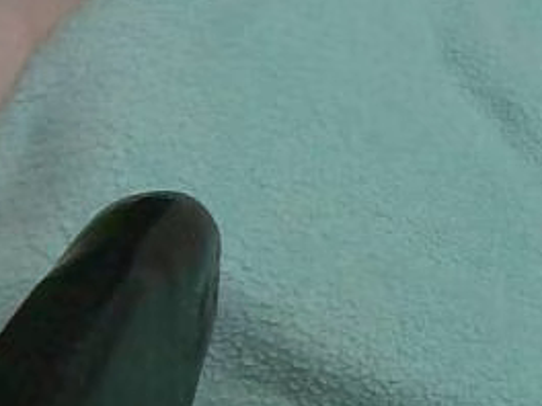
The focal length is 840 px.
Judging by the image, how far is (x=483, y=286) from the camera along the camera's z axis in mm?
233

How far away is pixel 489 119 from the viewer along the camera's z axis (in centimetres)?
27.4

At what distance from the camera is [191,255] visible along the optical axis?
95mm

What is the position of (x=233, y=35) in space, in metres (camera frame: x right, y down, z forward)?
(-0.010, -0.050, 0.256)

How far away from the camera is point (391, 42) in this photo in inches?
11.01

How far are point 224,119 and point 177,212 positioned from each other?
0.142 meters

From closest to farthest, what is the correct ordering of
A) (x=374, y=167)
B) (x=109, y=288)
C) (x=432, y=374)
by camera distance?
1. (x=109, y=288)
2. (x=432, y=374)
3. (x=374, y=167)

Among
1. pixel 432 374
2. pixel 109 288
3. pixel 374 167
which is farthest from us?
pixel 374 167

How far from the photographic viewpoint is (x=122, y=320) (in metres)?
0.075

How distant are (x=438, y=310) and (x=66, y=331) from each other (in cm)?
16.5

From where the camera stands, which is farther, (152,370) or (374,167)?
(374,167)

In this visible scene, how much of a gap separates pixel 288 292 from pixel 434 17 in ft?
0.434

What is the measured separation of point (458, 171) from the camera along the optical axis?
25.5cm

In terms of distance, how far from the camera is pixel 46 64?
24.0 centimetres

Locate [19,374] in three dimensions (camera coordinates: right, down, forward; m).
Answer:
(-0.019, 0.013, 0.068)

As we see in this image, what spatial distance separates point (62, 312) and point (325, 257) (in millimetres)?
151

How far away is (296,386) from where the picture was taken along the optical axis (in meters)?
0.210

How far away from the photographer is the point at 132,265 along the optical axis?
0.270 feet

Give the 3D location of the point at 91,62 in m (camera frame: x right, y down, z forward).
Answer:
(-0.047, -0.038, 0.238)

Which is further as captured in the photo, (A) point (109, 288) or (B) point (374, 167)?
(B) point (374, 167)

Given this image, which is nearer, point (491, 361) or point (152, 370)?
point (152, 370)

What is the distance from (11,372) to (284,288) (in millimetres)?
148
